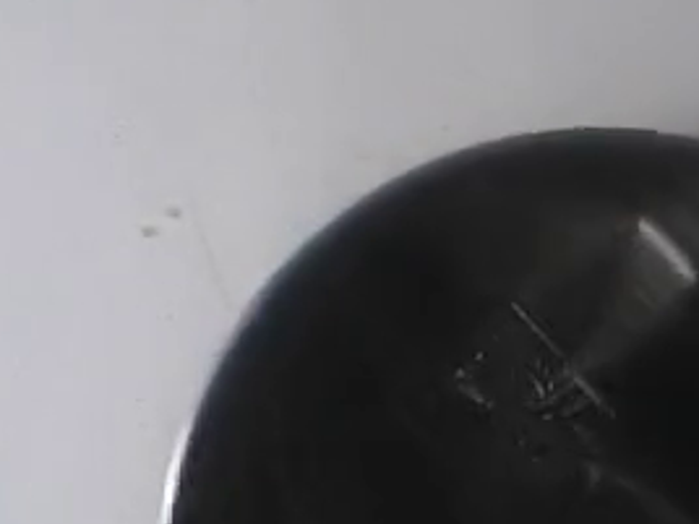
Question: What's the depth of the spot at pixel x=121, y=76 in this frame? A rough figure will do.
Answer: 0.20 m

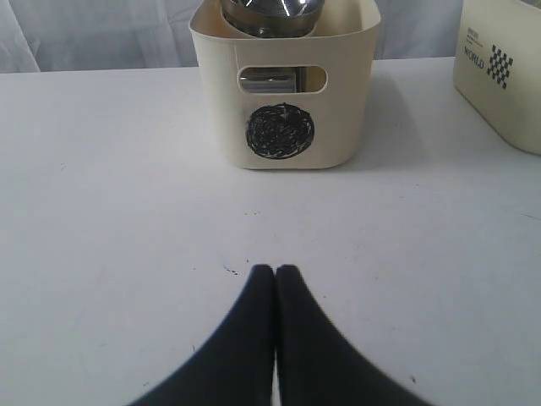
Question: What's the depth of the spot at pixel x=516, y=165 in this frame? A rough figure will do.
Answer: 0.43 m

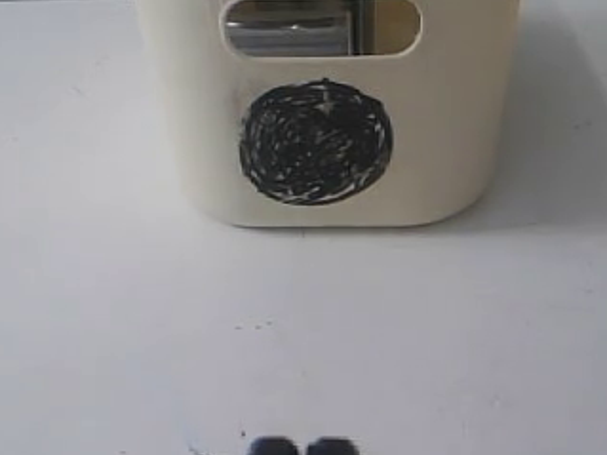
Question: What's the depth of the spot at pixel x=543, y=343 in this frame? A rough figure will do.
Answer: 0.37 m

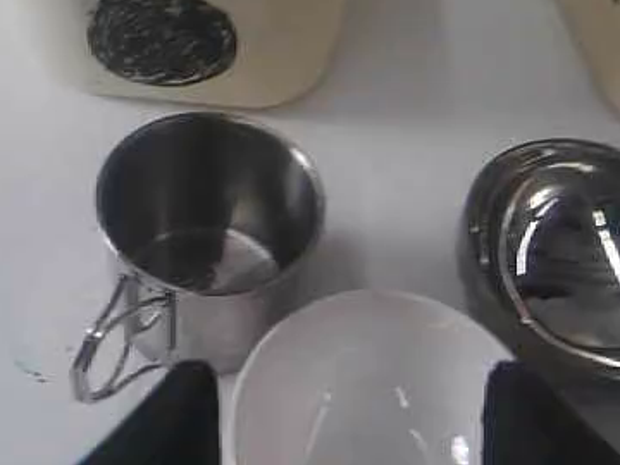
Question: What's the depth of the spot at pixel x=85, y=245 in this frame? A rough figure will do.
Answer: 0.37 m

